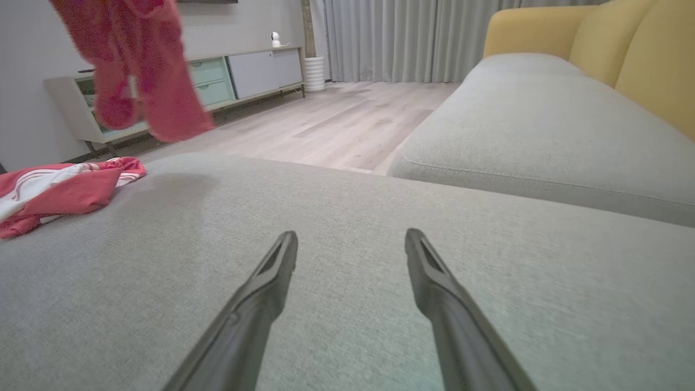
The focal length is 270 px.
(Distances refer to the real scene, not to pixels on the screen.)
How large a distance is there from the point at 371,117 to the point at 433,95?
95.7 centimetres

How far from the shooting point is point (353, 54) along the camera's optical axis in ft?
11.520

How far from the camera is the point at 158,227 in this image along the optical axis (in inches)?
10.72

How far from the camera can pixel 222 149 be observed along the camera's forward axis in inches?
64.93

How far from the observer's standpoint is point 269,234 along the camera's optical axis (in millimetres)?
243

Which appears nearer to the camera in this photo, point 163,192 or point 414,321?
point 414,321

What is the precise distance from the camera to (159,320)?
17.7 cm

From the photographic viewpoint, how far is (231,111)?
8.421 feet

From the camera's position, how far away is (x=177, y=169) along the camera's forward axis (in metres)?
0.426

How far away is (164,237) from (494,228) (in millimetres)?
308

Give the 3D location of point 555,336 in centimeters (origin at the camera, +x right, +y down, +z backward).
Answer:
(11.5, 6.6, -14.5)

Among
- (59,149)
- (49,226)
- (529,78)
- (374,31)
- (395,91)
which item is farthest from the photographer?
(374,31)

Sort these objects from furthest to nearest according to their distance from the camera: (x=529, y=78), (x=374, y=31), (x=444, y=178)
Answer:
1. (x=374, y=31)
2. (x=529, y=78)
3. (x=444, y=178)

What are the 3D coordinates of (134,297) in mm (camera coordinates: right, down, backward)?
(-159, 60, -196)

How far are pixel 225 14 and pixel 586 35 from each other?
269.5 centimetres

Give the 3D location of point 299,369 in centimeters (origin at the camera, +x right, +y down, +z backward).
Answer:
(-2.6, 8.2, -14.3)

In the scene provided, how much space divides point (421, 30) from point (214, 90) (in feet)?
8.015

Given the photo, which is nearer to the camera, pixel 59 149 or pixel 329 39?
pixel 59 149

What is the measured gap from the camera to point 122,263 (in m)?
0.230

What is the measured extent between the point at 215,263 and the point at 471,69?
141.53 inches

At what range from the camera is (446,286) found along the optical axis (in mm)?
78

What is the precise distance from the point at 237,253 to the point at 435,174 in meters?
0.362

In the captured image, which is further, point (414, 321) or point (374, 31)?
point (374, 31)
